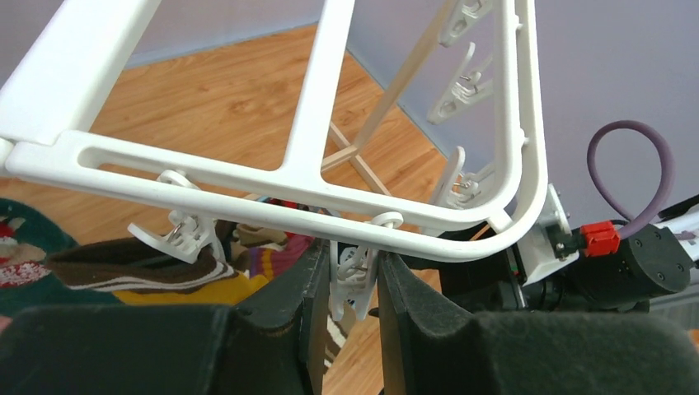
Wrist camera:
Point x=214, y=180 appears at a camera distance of 5 inches.
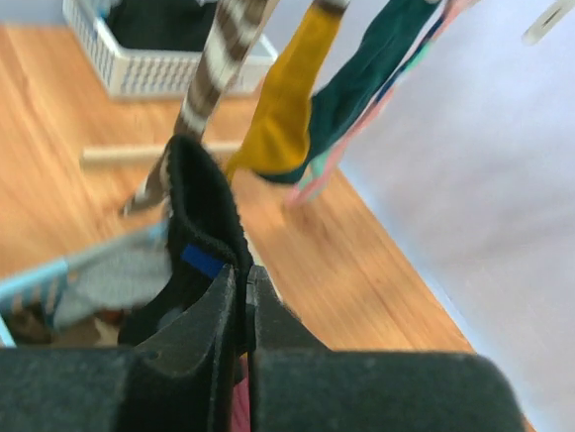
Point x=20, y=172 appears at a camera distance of 18 inches.
